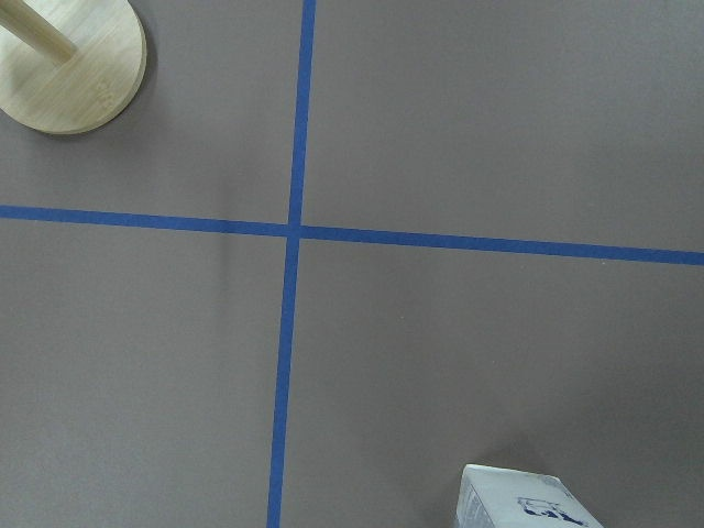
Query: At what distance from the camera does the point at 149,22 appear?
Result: 15.9 inches
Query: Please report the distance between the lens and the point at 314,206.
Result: 15.7 inches
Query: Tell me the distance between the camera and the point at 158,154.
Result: 15.8 inches
